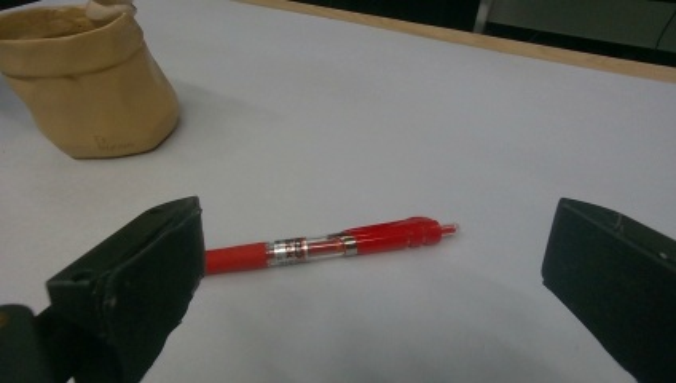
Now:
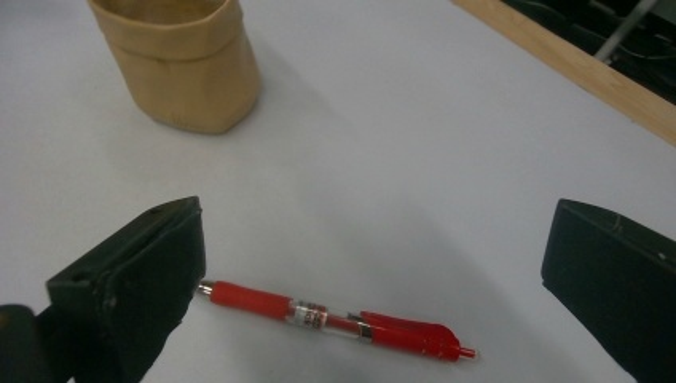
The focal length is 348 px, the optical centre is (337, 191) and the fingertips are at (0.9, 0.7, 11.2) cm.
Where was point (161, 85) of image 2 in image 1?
[77, 106]
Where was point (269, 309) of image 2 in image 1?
[247, 261]
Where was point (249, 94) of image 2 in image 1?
[170, 106]
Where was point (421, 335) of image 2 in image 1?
[403, 230]
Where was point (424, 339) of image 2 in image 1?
[406, 231]
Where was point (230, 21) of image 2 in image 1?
[131, 32]
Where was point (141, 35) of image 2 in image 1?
[41, 54]
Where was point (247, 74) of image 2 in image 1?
[163, 86]
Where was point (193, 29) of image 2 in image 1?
[96, 36]
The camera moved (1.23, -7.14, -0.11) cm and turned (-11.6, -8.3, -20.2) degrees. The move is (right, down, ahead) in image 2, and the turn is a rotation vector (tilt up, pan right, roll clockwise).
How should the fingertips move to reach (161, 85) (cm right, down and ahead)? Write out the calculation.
Match in image 1: (77, 106)
Lens distortion: small
With the camera's turn undone = (77, 106) rotated by (11.6, 8.3, 20.2) degrees = (184, -41)
Disparity in y = -41 - 85 = -126 px
Pixels from centre = -41 - 191 = -232 px
Depth = (focal length · move down - pixels from centre · move ahead) / disparity = (348 · (-7.14) - (-232) · (-0.11)) / (-126) = (-2484.72 - 25.52) / (-126) = -2510.24 / (-126) = 19.9 cm
Right of the camera = (x - centre x) · depth / focal length = (161 - 337) · 19.9 / 348 = -10.1 cm
Down from the camera = (y - centre y) · depth / focal length = (85 - 191) · 19.9 / 348 = -6.1 cm
Offset = (right, down, depth) - fingertips = (-10.1, -6.1, 19.9) - (0.9, 0.7, 11.2) = (-11.0, -6.8, 8.7) cm
Between the fingers? no
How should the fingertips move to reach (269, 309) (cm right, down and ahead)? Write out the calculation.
Match in image 1: (247, 261)
Lens distortion: small
With the camera's turn undone = (247, 261) rotated by (11.6, 8.3, 20.2) degrees = (293, 165)
Disparity in y = 165 - 309 = -144 px
Pixels from centre = 165 - 191 = -26 px
Depth = (focal length · move down - pixels from centre · move ahead) / disparity = (348 · (-7.14) - (-26) · (-0.11)) / (-144) = (-2484.72 - 2.86) / (-144) = -2487.58 / (-144) = 17.3 cm
Right of the camera = (x - centre x) · depth / focal length = (269 - 337) · 17.3 / 348 = -3.4 cm
Down from the camera = (y - centre y) · depth / focal length = (309 - 191) · 17.3 / 348 = 5.9 cm
Offset = (right, down, depth) - fingertips = (-3.4, 5.9, 17.3) - (0.9, 0.7, 11.2) = (-4.3, 5.2, 6.1) cm
Between the fingers? no
